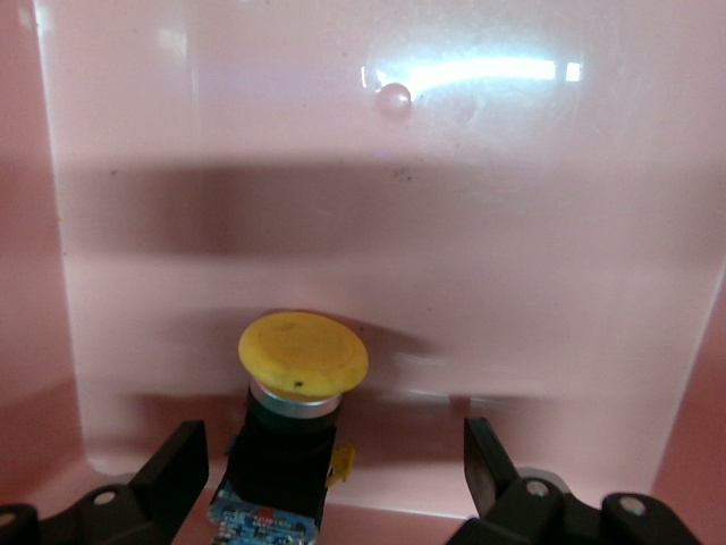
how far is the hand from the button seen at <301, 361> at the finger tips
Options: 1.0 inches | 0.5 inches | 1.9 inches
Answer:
1.9 inches
